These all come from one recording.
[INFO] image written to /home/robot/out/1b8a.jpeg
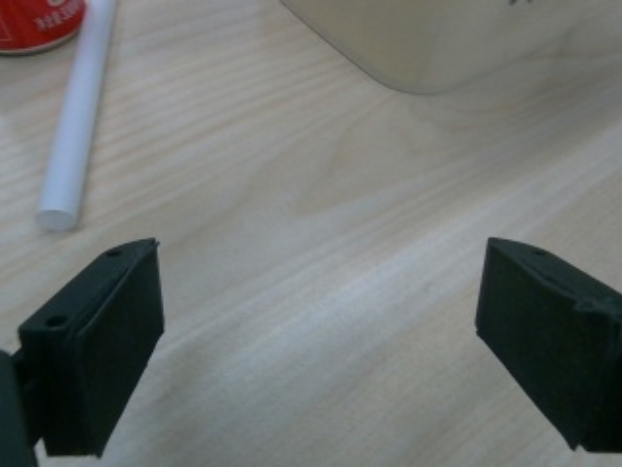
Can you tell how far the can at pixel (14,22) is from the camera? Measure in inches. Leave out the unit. 6.5
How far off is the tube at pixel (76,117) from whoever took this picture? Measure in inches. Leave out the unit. 6.1
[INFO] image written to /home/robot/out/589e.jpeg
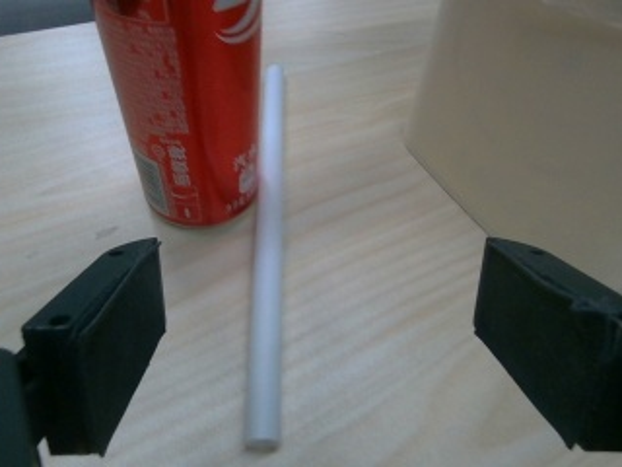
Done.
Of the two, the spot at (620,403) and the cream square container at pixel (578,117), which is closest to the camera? spot at (620,403)
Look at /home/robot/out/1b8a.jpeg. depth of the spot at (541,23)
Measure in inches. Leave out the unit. 8.2
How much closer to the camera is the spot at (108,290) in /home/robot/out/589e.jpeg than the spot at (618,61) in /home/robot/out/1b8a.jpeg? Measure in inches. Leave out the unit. 6.2
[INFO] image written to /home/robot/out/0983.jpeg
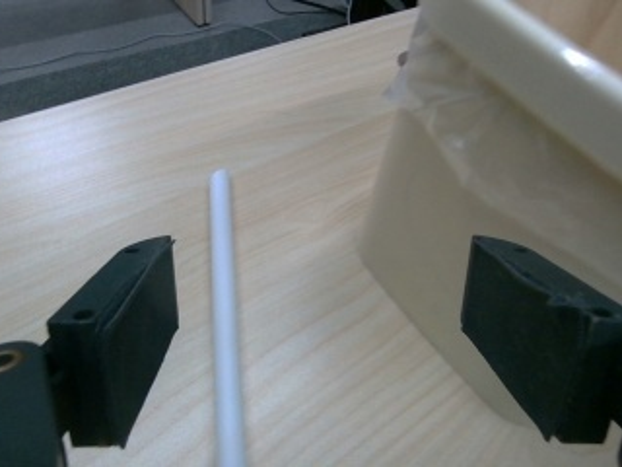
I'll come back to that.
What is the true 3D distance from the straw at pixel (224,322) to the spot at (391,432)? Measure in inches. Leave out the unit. 3.7
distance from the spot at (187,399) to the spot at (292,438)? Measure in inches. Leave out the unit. 2.0
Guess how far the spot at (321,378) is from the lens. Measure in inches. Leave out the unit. 8.1
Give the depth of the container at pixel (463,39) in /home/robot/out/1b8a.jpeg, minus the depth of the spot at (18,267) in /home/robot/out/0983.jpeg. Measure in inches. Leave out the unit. -1.6
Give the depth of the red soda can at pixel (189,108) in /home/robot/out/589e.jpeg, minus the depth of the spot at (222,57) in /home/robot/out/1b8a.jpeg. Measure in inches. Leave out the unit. -2.0
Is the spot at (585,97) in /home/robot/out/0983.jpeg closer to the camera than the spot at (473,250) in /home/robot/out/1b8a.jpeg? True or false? True
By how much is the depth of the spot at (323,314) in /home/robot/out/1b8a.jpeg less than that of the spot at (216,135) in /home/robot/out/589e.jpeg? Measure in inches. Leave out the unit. 1.0
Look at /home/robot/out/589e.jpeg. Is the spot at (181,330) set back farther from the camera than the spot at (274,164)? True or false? False
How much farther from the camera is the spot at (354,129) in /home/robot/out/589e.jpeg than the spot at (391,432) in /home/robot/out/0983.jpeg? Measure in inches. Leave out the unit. 2.5
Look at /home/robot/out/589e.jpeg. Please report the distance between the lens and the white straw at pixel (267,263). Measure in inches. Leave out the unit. 7.3
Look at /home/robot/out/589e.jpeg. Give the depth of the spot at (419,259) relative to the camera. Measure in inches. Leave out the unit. 8.0
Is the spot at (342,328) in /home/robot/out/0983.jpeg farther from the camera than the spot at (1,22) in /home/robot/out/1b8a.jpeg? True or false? True
